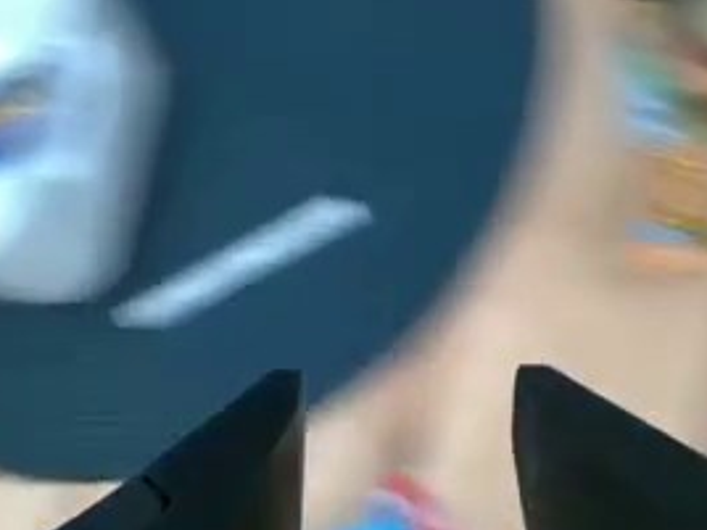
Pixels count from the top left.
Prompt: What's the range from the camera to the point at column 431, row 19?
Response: Approximately 363 mm

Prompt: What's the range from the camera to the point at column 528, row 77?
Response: Approximately 347 mm

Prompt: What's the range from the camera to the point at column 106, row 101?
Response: Approximately 336 mm

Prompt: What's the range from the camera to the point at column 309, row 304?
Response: Approximately 337 mm

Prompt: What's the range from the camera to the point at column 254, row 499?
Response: Approximately 72 mm

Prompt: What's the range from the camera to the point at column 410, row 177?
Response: Approximately 344 mm

